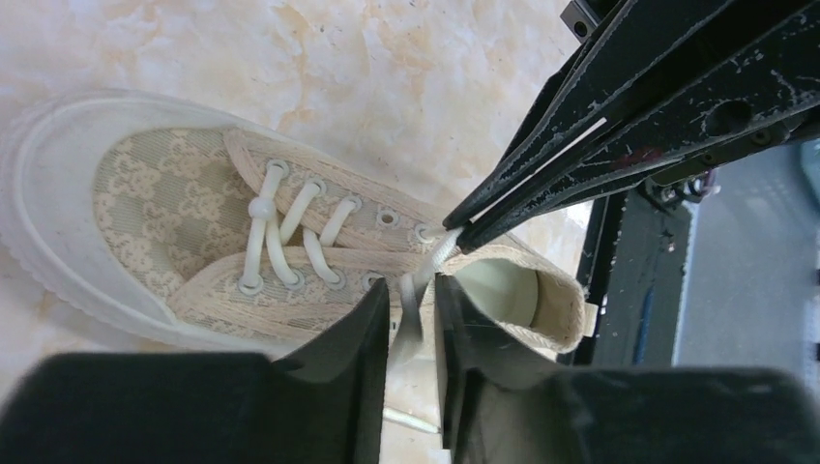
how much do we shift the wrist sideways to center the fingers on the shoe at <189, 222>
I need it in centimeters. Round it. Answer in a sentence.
To be in line with the shoe at <189, 222>, the fingertips should slide 9 centimeters left.

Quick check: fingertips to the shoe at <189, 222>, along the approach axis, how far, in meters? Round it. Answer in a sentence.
Only counting the approach direction, the shoe at <189, 222> is forward of the fingertip plane by 0.02 meters.

